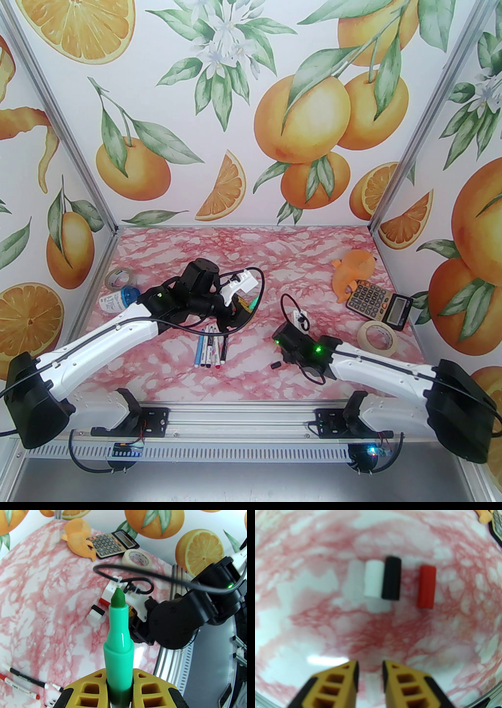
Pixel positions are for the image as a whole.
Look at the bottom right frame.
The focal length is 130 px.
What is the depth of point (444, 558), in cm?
11.4
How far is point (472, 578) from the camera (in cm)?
11.1
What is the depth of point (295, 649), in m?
0.121
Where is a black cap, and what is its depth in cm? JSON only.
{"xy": [392, 578], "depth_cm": 10.4}
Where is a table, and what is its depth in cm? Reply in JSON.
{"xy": [312, 618], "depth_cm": 12.1}
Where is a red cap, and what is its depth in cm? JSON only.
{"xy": [426, 587], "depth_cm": 10.3}
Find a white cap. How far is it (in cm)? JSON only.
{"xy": [373, 579], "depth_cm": 10.6}
